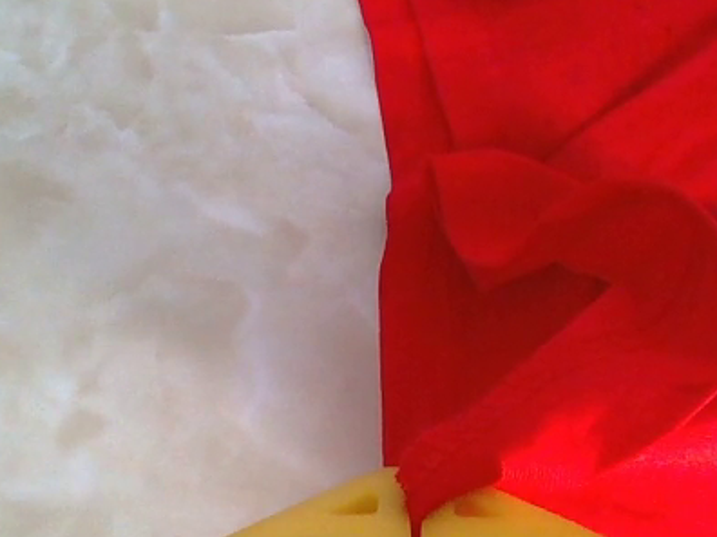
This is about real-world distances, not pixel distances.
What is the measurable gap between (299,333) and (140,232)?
56 mm

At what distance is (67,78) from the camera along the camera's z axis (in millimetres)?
225

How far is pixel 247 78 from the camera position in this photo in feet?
0.737

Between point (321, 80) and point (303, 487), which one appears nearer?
point (303, 487)

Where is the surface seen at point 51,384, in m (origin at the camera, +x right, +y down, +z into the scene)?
(-0.085, 0.032, 0.206)

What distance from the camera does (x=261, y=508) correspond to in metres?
0.199

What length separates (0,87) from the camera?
0.735 feet

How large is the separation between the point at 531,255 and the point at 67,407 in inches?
5.32

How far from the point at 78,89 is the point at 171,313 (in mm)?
77

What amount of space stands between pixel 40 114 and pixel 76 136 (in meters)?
0.013

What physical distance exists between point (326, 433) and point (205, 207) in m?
0.076

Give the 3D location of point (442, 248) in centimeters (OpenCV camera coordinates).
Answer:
(2.5, -0.6, 20.6)

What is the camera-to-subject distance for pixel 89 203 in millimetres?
217

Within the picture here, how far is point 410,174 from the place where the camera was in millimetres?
215

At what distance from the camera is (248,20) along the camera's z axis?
229 mm

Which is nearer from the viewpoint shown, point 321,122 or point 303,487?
point 303,487

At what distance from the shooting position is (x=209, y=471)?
201mm

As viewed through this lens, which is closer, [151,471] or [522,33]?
[151,471]

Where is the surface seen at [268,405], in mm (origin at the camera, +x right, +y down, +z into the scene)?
(-25, 39, 205)

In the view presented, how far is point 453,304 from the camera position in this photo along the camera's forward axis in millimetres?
202
